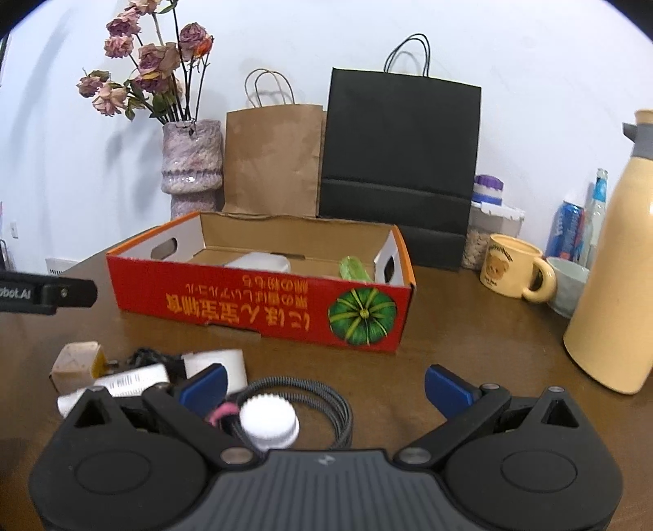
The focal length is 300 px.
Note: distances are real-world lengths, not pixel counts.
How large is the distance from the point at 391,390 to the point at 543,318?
0.946ft

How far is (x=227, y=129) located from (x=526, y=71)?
643 millimetres

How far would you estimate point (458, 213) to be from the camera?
0.454m

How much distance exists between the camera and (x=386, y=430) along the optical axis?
0.195 metres

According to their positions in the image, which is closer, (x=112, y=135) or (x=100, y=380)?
(x=100, y=380)

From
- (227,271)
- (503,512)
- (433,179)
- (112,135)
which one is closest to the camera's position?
(503,512)

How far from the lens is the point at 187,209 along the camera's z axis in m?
0.546

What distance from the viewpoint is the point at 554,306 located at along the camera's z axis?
1.225 feet

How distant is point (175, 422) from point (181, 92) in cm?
63.2

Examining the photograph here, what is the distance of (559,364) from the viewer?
261 millimetres

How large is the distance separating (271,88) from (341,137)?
0.760 feet

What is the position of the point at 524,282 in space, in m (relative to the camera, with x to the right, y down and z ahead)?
(0.302, -0.019, 0.396)

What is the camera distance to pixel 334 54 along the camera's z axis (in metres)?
0.462

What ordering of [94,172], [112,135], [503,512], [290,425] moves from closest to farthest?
[503,512] < [290,425] < [112,135] < [94,172]

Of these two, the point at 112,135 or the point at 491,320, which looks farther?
the point at 112,135

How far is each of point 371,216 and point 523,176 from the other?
35.4 centimetres

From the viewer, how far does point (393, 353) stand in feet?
0.913

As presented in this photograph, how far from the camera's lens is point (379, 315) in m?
0.258

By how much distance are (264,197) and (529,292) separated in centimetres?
49.2

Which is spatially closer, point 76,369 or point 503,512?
point 503,512

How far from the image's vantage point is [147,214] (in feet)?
2.265

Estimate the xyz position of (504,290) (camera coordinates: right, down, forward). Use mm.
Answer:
(273, -7, 412)

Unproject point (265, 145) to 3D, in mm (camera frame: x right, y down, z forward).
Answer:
(-118, -281, 515)
